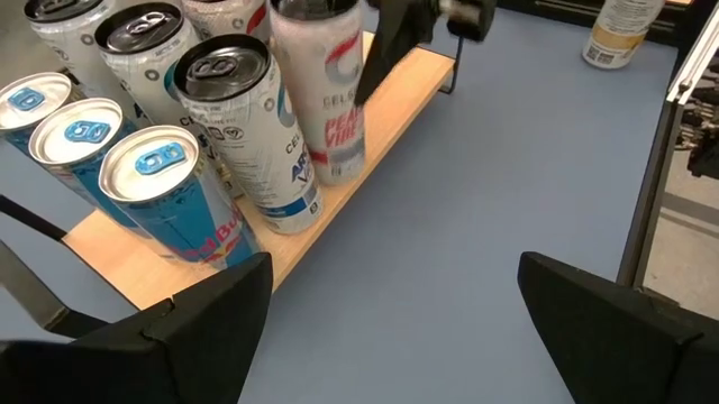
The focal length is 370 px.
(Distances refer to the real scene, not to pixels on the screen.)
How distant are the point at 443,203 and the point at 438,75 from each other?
0.150 m

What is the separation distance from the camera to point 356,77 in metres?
0.250

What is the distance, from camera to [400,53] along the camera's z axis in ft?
0.831

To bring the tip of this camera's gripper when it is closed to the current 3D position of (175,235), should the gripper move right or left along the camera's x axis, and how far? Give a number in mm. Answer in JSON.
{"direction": "left", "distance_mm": 112}

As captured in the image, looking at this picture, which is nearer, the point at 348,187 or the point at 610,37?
the point at 348,187

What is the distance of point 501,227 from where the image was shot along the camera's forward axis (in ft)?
1.177

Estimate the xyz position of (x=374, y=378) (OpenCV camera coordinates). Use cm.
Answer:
(1.0, 14.2, 29.4)

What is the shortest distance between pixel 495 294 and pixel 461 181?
126mm

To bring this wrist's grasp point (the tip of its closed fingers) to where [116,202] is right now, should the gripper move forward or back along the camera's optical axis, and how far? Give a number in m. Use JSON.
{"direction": "forward", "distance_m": 0.065}

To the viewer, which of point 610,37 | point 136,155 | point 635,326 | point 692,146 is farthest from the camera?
point 692,146

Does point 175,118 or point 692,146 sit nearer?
point 175,118

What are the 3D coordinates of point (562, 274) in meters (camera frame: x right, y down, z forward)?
(0.049, 0.017, 0.088)

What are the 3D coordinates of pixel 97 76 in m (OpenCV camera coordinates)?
(-0.194, -0.093, 0.262)

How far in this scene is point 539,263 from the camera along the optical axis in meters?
0.096

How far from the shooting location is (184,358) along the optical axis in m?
0.063

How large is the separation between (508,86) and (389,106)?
7.12 inches

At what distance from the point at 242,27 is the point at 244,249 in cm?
15.3

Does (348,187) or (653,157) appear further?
(653,157)

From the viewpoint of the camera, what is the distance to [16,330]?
0.333m

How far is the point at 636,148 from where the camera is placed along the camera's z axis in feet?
1.311

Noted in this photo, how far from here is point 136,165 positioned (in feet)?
0.607

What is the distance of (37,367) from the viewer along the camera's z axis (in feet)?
0.124

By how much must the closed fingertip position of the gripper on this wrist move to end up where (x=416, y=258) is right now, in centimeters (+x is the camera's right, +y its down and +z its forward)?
(4.1, 3.3, 23.7)

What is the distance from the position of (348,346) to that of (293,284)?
77mm

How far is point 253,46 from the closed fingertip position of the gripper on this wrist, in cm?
15.0

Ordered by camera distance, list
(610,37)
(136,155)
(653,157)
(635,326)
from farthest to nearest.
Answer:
(610,37), (653,157), (136,155), (635,326)

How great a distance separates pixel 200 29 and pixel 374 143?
0.178 m
